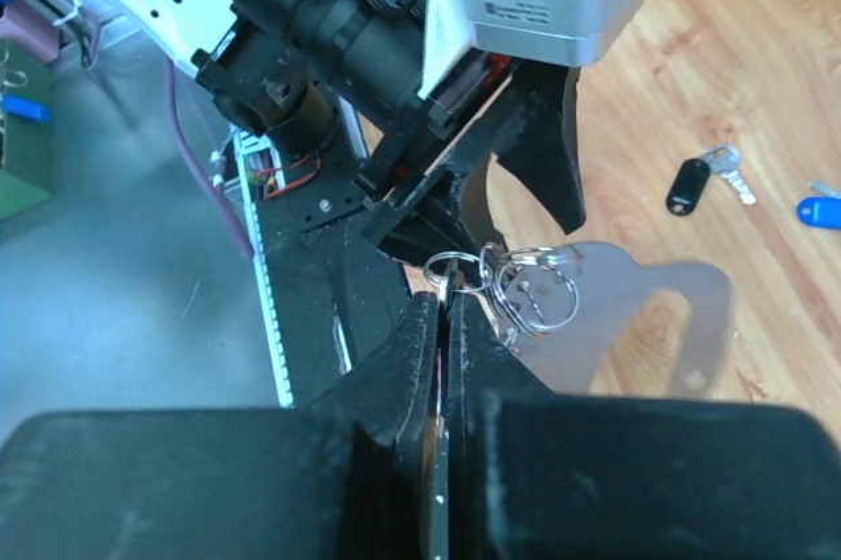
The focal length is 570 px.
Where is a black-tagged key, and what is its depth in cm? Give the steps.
Location: (689, 186)
Edges: (675, 213), (701, 159)
Size in the image = √((701 − 675)² + (213 − 159)²) = 60 px
Actual size ≈ 4.6 cm
Depth = focal length × actual size ÷ size in the image = 570 × 4.6 ÷ 60 = 43.7 cm
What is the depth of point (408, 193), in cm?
22.5
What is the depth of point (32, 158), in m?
0.612
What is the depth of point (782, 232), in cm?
40.4
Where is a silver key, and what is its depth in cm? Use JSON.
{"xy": [723, 156], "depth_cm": 43.2}
